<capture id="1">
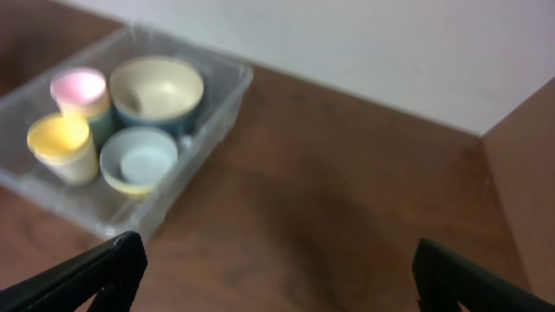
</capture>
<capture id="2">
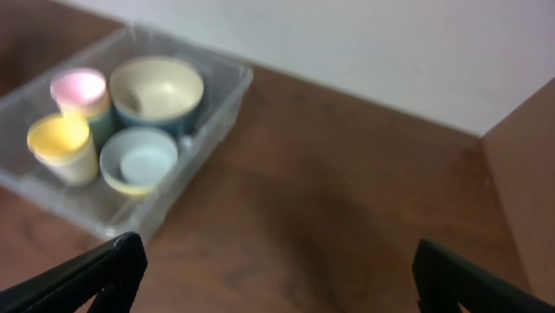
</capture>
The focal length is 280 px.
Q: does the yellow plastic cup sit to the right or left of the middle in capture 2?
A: left
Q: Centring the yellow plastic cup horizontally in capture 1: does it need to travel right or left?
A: right
